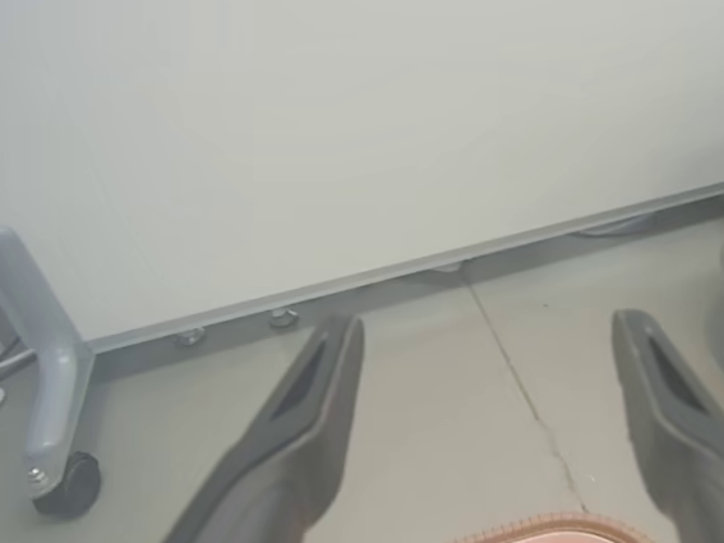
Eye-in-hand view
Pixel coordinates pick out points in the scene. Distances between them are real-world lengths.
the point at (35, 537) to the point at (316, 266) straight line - 374 millimeters
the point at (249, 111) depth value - 649 millimeters
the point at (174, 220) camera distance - 705 millimeters
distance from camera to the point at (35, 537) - 665 millimeters
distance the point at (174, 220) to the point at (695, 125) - 649 millimeters
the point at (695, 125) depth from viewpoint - 765 millimeters
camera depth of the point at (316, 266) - 776 millimeters
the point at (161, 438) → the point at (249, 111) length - 362 millimeters
